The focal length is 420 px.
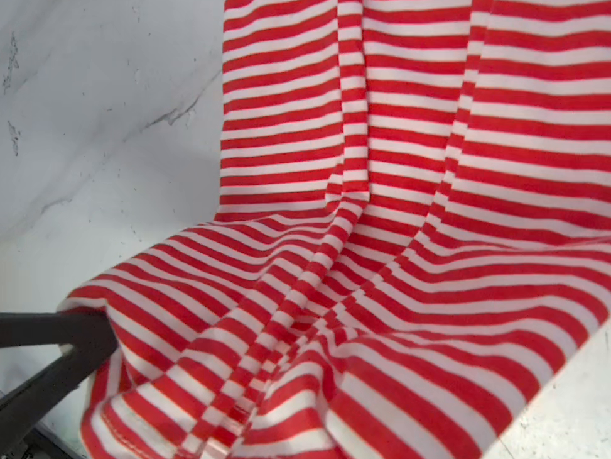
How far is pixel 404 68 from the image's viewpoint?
18.2 centimetres

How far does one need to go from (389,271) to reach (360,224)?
35 millimetres

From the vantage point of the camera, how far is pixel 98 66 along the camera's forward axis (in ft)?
1.078

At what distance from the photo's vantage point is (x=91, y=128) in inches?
13.42

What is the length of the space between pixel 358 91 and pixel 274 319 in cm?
10.0

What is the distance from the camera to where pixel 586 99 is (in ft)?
0.440

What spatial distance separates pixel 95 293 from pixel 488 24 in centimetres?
18.3

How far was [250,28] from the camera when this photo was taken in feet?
0.761

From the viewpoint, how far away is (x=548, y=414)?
0.151 m

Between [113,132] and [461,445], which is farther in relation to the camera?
[113,132]

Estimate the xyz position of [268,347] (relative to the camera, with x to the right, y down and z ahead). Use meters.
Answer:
(-0.013, 0.041, 0.161)

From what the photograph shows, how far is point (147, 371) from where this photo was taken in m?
0.169

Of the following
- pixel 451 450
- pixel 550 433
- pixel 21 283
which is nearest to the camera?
pixel 451 450

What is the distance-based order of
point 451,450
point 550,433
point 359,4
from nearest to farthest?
point 451,450 < point 550,433 < point 359,4

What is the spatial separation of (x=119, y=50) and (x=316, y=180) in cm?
18.0

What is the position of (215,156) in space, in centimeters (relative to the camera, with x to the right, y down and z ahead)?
(-4.8, -3.7, 26.2)

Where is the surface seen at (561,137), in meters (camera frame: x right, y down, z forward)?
(0.091, -0.031, 0.139)

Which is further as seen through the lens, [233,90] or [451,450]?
[233,90]

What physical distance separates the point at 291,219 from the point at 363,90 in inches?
2.60

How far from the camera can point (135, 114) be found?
307 millimetres

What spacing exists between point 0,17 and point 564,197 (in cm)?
45.4

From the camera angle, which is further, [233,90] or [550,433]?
[233,90]

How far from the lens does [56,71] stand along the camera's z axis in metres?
0.365
